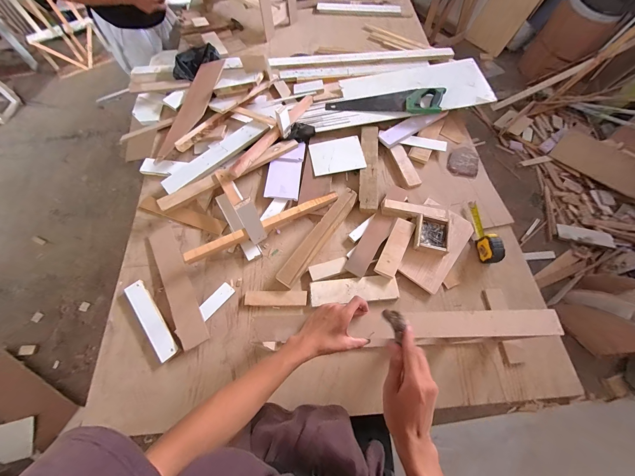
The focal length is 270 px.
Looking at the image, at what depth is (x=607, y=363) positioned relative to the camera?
1283 millimetres

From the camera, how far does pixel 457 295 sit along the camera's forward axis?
75.7 centimetres

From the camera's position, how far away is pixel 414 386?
359 mm

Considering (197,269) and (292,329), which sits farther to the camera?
(197,269)

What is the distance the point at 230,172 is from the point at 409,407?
2.522 feet

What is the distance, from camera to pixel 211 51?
113.7 centimetres

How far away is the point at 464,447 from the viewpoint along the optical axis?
45.35 inches

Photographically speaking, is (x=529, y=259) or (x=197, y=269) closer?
(x=197, y=269)

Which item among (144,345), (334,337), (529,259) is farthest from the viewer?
(529,259)

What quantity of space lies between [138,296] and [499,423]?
1.624 m

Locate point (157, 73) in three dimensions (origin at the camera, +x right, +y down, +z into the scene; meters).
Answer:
(-0.712, -0.735, 1.191)

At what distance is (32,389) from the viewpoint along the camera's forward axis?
1.327 meters

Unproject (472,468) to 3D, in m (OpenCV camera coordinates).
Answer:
(0.612, 0.911, 1.055)

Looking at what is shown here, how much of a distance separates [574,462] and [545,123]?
2052mm

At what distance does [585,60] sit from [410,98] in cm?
197.5

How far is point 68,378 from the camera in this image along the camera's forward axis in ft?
4.356

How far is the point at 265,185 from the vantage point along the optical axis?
2.950 feet

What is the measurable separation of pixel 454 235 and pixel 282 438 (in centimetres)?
68.2

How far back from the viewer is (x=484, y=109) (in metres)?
2.124

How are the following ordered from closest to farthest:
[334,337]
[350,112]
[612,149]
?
[334,337] → [350,112] → [612,149]

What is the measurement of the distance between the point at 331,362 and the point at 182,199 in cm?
66.3

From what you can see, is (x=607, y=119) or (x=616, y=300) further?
(x=607, y=119)

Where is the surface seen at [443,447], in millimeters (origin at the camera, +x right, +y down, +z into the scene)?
(550, 913, 1163)
